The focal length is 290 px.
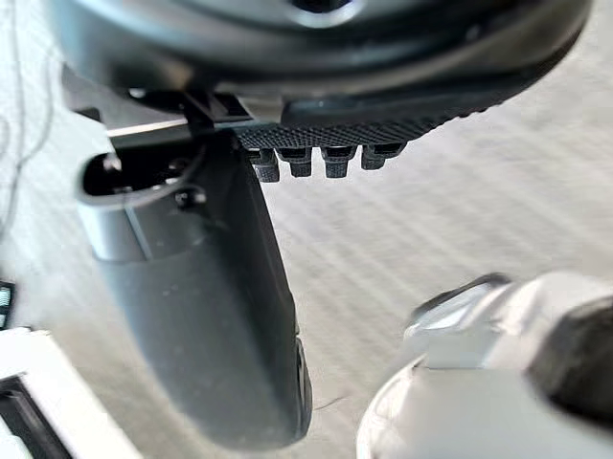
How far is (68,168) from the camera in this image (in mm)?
925

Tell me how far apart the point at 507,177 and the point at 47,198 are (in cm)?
132.0

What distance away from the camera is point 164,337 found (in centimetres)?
5.8

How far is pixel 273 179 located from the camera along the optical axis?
147 mm

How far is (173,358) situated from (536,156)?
2.279 ft

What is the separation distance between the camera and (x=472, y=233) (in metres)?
0.58

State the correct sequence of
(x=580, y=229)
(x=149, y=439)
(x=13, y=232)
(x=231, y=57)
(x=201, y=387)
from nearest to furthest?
(x=231, y=57), (x=201, y=387), (x=580, y=229), (x=149, y=439), (x=13, y=232)

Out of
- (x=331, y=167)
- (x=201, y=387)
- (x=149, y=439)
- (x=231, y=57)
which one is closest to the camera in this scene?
(x=231, y=57)

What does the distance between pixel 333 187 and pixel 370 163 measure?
0.54 meters

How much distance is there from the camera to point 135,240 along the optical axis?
0.05 meters

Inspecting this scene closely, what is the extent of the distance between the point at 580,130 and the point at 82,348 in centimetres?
138.5

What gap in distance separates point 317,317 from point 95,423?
0.70 metres

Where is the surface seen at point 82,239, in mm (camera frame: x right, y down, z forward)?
(-719, 17, 902)

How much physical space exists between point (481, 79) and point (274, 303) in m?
0.06

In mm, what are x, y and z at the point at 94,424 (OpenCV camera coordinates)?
(-598, 522, 782)

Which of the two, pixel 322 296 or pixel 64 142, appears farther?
pixel 64 142

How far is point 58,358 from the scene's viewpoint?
34.11 inches

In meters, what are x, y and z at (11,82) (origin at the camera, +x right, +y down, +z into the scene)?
(-1.106, -0.558, 1.025)

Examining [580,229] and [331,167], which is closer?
[331,167]

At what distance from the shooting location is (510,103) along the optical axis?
567mm

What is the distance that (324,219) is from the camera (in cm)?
67.3

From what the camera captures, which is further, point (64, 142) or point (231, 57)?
point (64, 142)

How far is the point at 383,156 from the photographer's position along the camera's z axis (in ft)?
0.38
